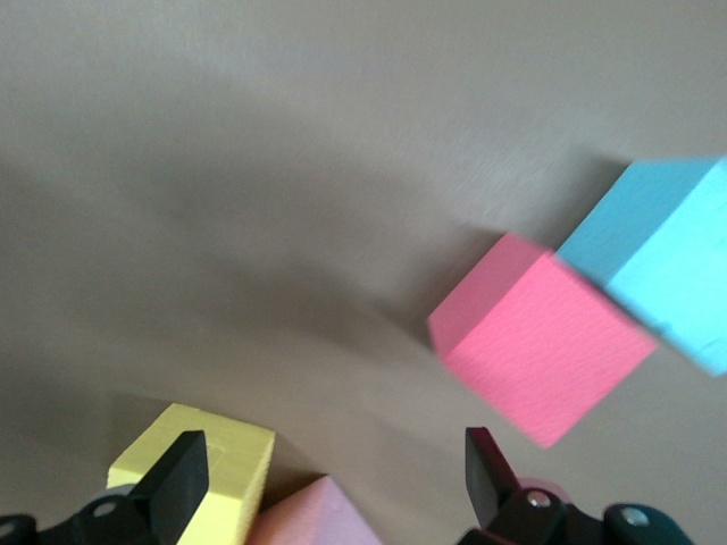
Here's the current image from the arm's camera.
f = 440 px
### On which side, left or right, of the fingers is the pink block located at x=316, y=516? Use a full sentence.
To center on the pink block located at x=316, y=516, the arm must translate left.

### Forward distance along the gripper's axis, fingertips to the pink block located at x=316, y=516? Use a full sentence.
The gripper's remaining advance to be level with the pink block located at x=316, y=516 is 55 mm.

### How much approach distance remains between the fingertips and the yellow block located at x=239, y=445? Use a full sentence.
Counting only the direction the gripper points, the yellow block located at x=239, y=445 is ahead of the jaw tips by 66 mm.

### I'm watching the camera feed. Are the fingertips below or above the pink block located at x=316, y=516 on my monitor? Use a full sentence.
In the camera image, the fingertips are above the pink block located at x=316, y=516.

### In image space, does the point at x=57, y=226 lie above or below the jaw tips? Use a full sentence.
The point at x=57, y=226 appears above the jaw tips in the camera image.

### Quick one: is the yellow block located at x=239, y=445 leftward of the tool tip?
yes

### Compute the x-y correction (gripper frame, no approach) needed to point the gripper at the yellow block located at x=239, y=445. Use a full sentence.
The in-plane displacement from the gripper axis to the yellow block located at x=239, y=445 amounts to 56 mm to the left and 40 mm down.

